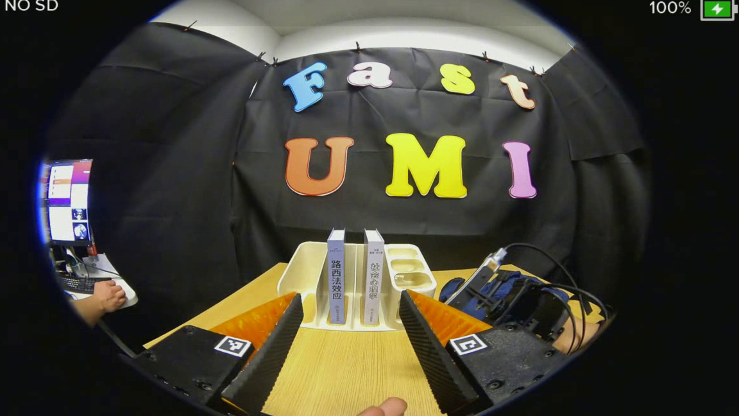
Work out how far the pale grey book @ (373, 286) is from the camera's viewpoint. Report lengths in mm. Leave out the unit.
405
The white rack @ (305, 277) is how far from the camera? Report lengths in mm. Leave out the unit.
560
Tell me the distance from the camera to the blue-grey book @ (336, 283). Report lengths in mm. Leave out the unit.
398
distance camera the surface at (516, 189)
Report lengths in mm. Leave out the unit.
725
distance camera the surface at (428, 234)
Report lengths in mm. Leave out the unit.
808
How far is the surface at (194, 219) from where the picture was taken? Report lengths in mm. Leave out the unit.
615
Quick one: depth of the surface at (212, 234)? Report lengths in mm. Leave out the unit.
696
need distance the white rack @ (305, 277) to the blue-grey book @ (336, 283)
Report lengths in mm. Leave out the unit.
210
